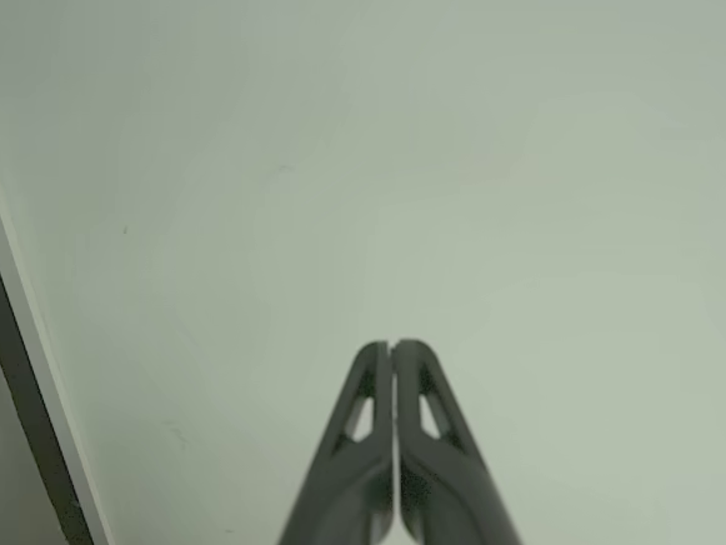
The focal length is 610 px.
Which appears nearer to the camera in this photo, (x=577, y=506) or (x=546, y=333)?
(x=546, y=333)

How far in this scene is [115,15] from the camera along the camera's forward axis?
0.594m

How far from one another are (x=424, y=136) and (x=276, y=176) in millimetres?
159

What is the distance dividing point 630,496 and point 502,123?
0.552 metres

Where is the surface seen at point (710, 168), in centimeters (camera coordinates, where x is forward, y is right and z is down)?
(61.6, 35.7, -10.7)

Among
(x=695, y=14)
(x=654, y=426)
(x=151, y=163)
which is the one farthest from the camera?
(x=654, y=426)

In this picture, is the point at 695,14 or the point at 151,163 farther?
the point at 151,163

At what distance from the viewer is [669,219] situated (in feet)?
2.108

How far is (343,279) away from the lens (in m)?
0.698

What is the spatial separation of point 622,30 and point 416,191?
9.69 inches

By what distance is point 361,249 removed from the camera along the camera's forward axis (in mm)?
682

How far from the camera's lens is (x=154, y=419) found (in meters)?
0.805

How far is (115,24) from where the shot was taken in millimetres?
597

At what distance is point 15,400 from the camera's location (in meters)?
0.797

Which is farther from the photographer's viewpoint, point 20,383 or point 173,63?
point 20,383

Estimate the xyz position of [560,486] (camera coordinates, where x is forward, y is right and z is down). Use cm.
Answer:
(81.3, 27.4, 29.7)

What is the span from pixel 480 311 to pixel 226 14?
0.410m

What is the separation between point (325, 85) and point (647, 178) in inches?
13.48

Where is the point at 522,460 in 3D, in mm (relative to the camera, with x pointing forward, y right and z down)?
(796, 216, 254)

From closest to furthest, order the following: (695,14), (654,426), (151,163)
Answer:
(695,14), (151,163), (654,426)

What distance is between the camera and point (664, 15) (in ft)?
1.846

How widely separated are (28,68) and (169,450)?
49.9cm

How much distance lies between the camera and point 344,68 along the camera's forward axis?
23.67 inches
